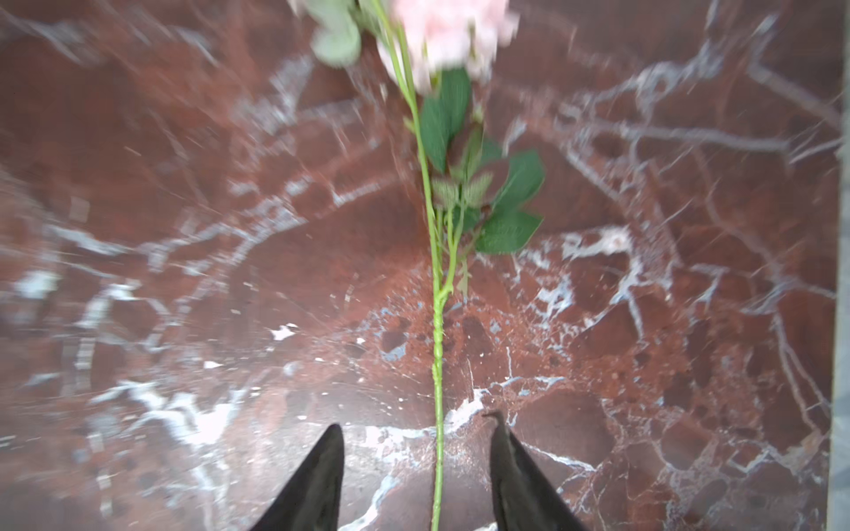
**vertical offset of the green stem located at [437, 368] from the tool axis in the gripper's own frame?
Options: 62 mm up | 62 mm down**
62 mm down

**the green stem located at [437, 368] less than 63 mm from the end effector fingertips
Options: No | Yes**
No

